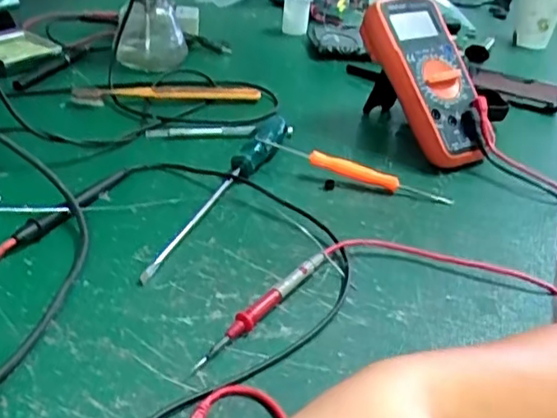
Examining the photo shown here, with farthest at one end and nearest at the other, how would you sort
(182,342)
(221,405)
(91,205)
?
1. (91,205)
2. (182,342)
3. (221,405)

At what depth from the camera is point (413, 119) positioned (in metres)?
0.581

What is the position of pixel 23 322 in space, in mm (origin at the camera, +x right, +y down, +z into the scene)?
(-150, 67, 373)

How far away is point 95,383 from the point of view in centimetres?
34.1

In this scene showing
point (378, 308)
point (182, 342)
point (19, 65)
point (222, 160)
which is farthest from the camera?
point (19, 65)

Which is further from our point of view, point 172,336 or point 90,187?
point 90,187

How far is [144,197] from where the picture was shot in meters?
0.488

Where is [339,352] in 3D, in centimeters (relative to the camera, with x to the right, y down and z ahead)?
(3.7, 8.6, 37.2)

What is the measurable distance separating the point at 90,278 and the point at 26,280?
0.126 feet

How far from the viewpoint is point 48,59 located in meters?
0.689

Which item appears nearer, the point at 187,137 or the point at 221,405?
the point at 221,405

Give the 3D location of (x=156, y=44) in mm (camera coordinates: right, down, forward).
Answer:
(-139, -189, 721)

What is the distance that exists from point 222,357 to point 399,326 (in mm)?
115

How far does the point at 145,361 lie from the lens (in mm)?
356

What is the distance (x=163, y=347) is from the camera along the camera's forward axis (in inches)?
14.37

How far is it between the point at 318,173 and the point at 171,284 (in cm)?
18.3

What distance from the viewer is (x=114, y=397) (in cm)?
33.3

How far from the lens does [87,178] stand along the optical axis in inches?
20.02

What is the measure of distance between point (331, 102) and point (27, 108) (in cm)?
30.5

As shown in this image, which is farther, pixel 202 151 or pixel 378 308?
pixel 202 151

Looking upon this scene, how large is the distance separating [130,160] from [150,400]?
24.6 centimetres

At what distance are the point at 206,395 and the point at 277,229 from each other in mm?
163

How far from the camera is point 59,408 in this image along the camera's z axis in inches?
12.77
